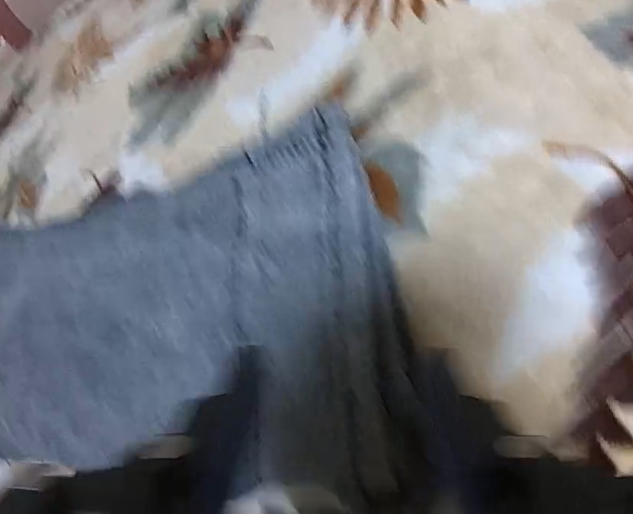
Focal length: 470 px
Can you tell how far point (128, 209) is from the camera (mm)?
Close to 296 mm.
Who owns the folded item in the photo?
Can't tell from the photo.
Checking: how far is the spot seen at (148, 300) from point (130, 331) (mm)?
Roughly 23 mm.
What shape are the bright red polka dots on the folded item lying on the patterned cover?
It has no polka dots; it's plain blue-grey.
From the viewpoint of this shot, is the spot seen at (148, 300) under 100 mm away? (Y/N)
N
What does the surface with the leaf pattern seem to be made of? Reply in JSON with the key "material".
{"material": "fabric"}
